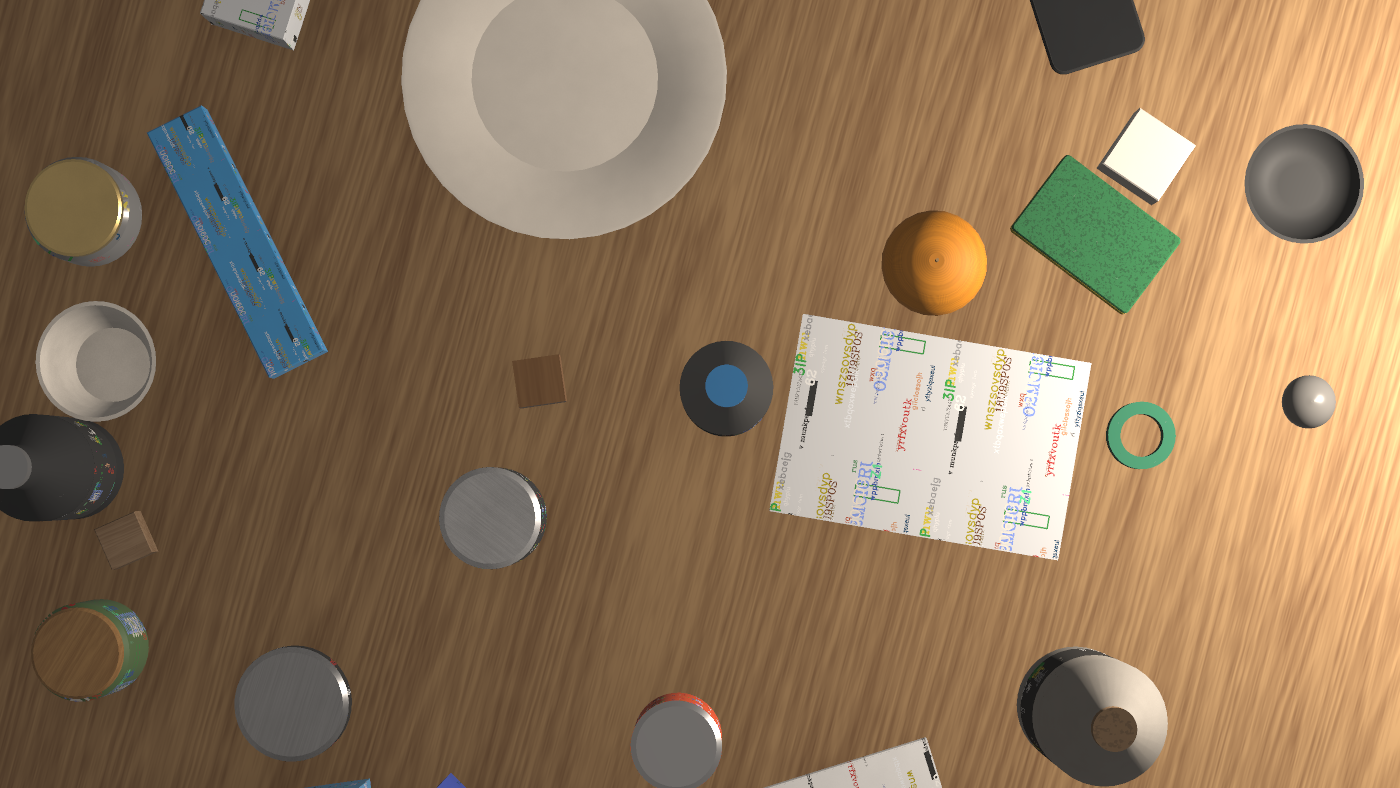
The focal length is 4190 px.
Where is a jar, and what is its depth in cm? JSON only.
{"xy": [89, 649], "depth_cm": 301.0}
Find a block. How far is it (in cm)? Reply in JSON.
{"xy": [539, 381], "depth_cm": 310.7}
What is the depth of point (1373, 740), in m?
3.134
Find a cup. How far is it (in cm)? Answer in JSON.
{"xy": [95, 361], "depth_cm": 314.0}
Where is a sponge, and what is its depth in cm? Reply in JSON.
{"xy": [1095, 234], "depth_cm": 311.7}
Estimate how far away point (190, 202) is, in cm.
310.8
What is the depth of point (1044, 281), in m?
3.143
